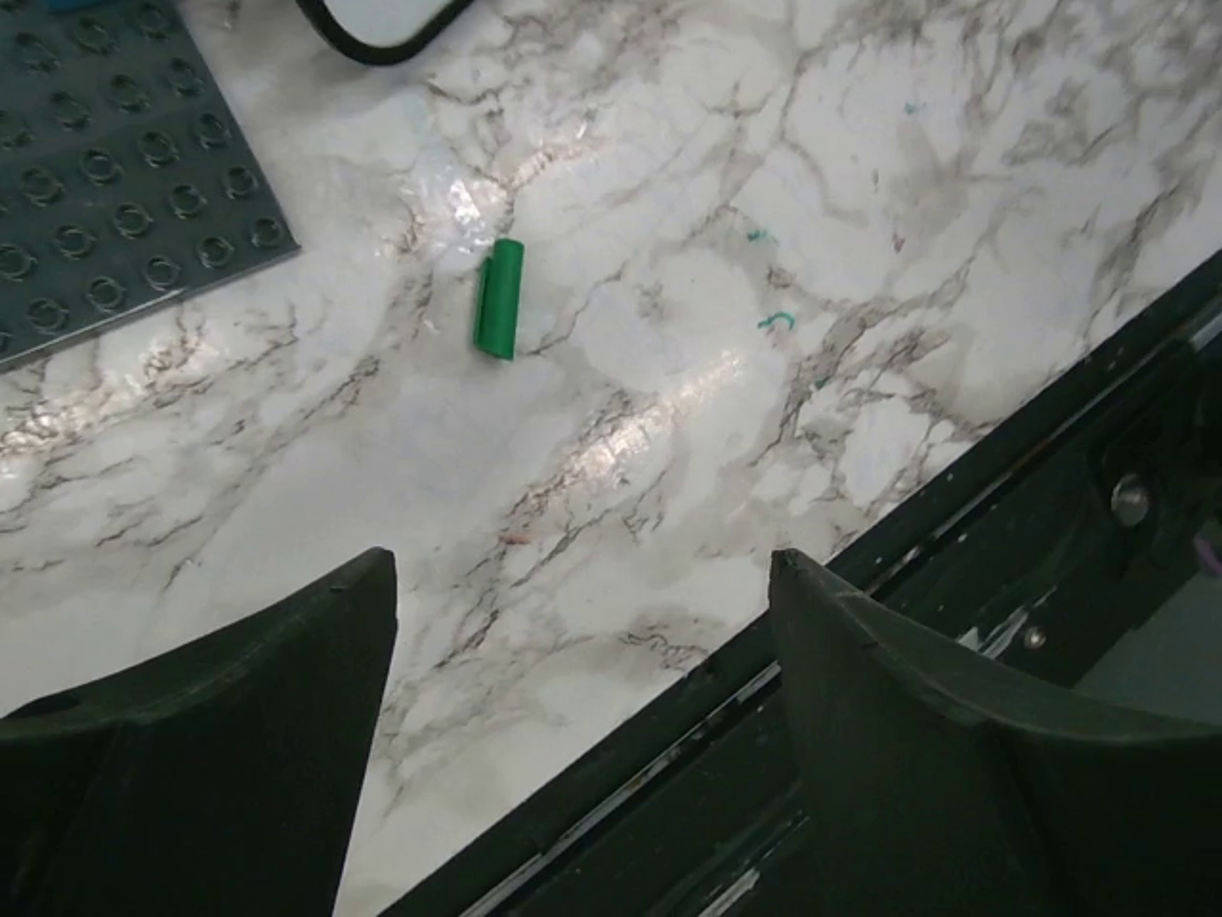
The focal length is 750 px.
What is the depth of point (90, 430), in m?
0.225
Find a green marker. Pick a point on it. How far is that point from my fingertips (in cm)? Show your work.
Where the fingertips would meet: at (584, 562), depth: about 14.9 cm
Green marker: at (503, 266), depth: about 26.2 cm
Ahead = object depth - fingertip depth = 26.2 - 14.9 = 11.3 cm
Right of the fingertips: about -3.3 cm
Down from the fingertips: about -8.9 cm
Distance = sqrt(ahead^2 + right^2 + down^2) = sqrt(11.3^2 + (-3.3)^2 + (-8.9)^2) = 14.8 cm
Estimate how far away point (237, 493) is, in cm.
24.3
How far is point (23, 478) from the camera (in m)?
0.220
